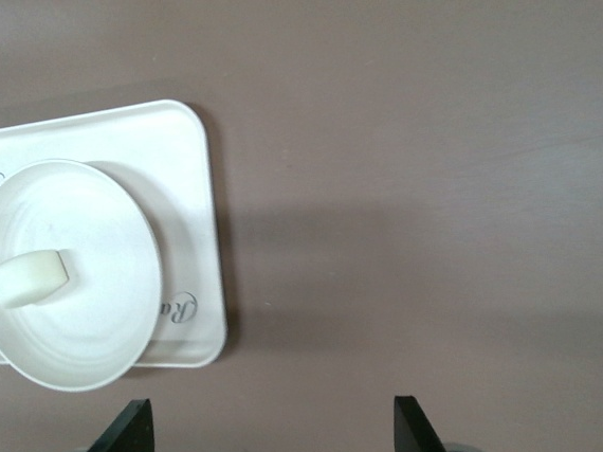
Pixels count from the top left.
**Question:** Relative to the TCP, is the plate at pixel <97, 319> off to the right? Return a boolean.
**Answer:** False

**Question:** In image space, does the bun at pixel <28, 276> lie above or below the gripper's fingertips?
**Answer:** Above

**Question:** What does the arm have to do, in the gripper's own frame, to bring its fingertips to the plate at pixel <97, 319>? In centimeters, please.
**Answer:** Left by 17.4cm, then down by 2.3cm, then forward by 21.1cm

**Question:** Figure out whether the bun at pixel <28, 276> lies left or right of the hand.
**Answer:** Left

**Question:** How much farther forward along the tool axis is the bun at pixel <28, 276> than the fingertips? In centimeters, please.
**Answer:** Around 19.0cm

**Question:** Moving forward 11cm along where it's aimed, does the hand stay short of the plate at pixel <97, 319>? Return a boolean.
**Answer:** True

